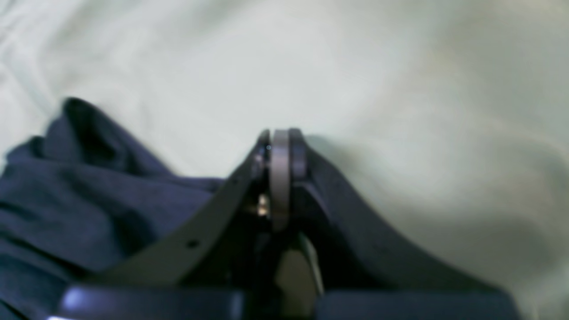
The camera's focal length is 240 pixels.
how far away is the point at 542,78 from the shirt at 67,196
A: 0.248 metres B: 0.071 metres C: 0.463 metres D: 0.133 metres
A: 0.248 metres

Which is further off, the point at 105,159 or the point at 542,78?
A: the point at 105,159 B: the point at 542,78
A: the point at 105,159

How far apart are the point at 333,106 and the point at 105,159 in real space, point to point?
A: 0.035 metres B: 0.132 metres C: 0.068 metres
B: 0.132 metres

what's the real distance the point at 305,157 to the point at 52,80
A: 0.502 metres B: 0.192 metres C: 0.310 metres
B: 0.192 metres

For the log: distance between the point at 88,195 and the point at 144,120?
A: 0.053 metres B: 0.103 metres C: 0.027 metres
A: 0.053 metres

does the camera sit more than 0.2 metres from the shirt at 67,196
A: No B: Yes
A: No

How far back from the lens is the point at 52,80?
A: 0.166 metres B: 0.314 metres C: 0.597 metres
A: 0.166 metres

